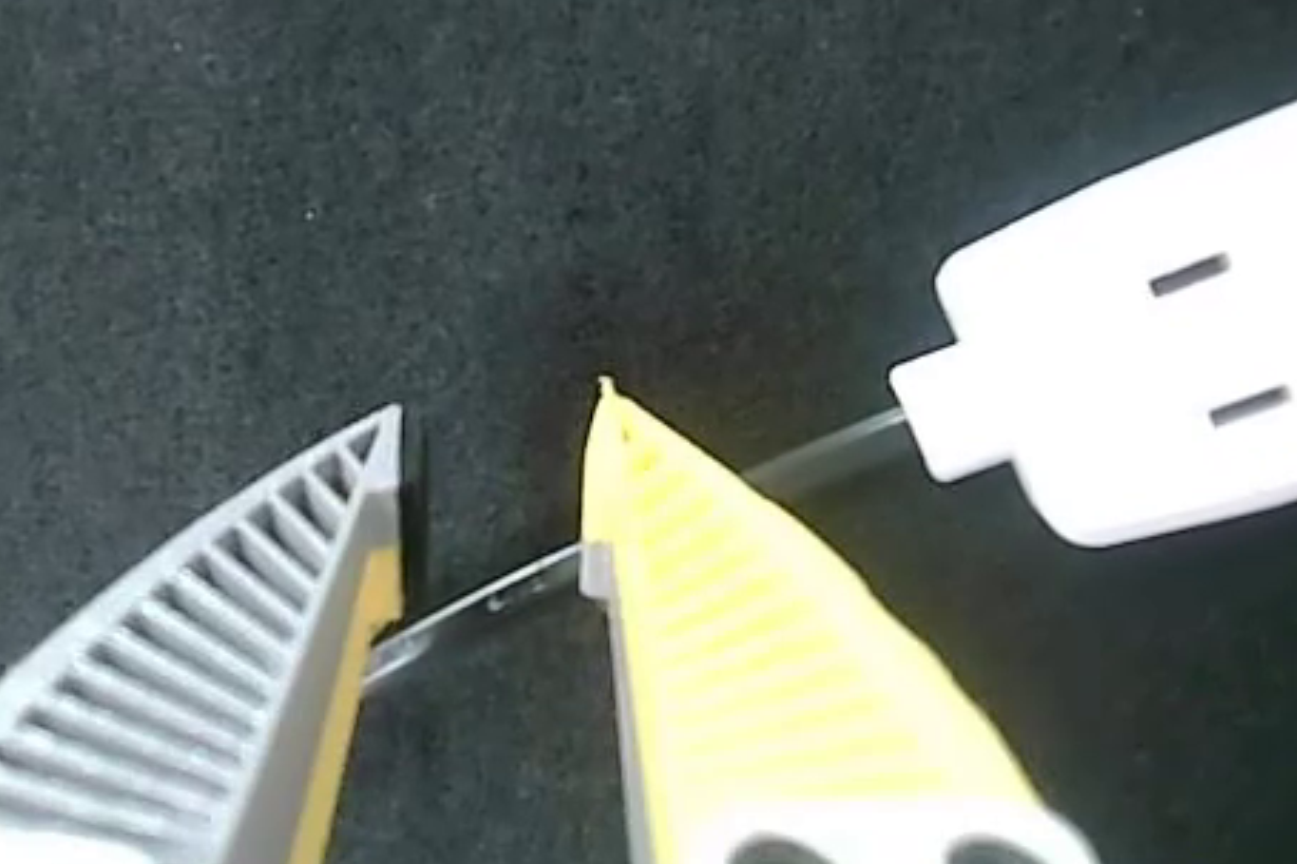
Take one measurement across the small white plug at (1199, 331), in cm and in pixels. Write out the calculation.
Actual span: about 3.0 cm
Endpoints: (1134, 170), (1270, 506)
Span in pixels = sqrt((1270 - 1134)^2 + (506 - 170)^2) = 362 px
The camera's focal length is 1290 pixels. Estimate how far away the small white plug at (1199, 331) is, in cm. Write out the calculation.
Distance = focal length * actual span / span in pixels = 1290 * 3.0 / 362 = 10.7 cm
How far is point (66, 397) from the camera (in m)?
0.150
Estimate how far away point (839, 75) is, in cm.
13.0
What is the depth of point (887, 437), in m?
0.130
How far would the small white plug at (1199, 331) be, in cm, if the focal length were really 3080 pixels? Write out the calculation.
Distance = focal length * actual span / span in pixels = 3080 * 3.0 / 362 = 25.5 cm
